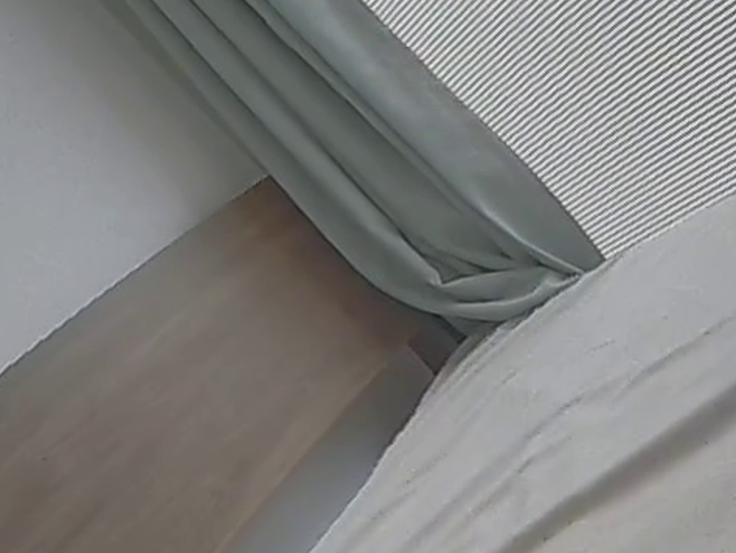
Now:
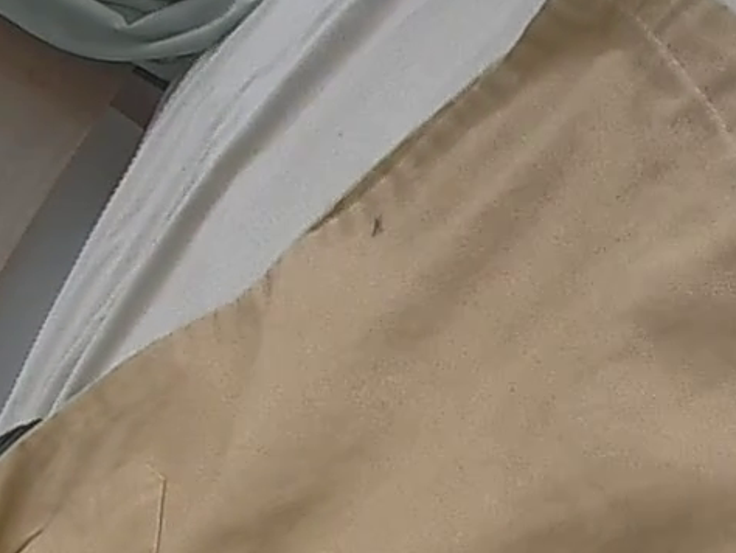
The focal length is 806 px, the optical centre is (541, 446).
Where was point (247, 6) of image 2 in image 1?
[550, 291]
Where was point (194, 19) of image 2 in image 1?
[503, 291]
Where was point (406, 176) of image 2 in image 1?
out of view
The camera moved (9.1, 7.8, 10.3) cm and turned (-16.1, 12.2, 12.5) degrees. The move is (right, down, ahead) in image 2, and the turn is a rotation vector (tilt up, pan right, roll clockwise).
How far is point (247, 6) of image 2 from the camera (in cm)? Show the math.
Same point in image 1: (550, 291)
Lens distortion: too large to triangulate
Depth ≈ 108.2 cm
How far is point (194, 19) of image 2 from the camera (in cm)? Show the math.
Same point in image 1: (503, 291)
Lens distortion: too large to triangulate
Depth ≈ 107.3 cm
